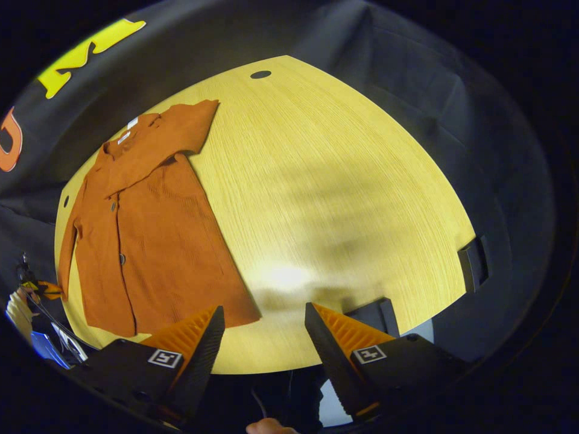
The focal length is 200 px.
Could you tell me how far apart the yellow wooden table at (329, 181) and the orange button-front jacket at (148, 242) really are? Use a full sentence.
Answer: The distance separating the yellow wooden table at (329, 181) and the orange button-front jacket at (148, 242) is roughly 29.9 cm.
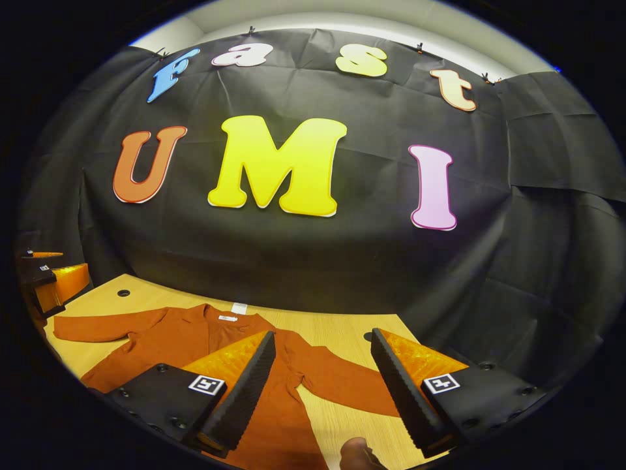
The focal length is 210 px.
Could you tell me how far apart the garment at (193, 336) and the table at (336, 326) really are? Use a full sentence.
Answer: The distance separating the garment at (193, 336) and the table at (336, 326) is roughly 41.0 cm.
